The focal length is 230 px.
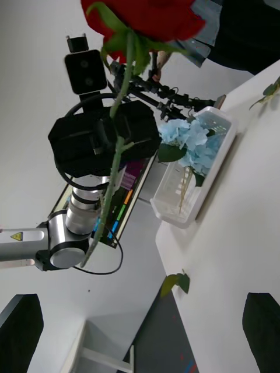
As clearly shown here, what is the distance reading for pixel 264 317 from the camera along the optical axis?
0.081 meters

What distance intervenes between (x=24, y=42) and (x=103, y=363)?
349.9 centimetres

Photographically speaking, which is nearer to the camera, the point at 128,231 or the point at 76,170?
the point at 76,170

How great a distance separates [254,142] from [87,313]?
112.90 inches

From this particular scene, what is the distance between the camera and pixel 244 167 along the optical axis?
22.19 inches

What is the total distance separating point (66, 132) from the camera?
0.774ft

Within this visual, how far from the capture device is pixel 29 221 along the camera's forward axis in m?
2.513

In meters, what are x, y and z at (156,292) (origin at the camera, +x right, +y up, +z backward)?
(0.242, -1.260, -2.736)

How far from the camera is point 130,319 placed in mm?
2793

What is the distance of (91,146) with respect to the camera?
24.5cm

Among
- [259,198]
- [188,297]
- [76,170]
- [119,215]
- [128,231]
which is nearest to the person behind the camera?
[76,170]

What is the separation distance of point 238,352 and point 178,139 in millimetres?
515

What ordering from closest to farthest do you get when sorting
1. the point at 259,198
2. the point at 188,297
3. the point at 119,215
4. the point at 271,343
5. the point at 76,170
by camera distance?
the point at 271,343, the point at 76,170, the point at 259,198, the point at 188,297, the point at 119,215

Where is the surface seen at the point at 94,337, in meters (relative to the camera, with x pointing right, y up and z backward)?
(-0.529, -1.865, -2.809)

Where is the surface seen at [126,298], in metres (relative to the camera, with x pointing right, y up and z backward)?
(-0.121, -1.337, -2.735)

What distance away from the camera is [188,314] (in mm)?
529

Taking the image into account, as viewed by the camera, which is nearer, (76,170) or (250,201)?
(76,170)

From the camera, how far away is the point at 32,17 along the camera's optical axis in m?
2.190

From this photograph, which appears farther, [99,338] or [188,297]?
[99,338]

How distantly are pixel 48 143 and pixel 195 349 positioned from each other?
7.627 ft

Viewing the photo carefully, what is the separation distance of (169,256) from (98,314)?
240.5cm

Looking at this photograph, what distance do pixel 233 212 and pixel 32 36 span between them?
8.542 ft

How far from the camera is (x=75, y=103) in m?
2.325
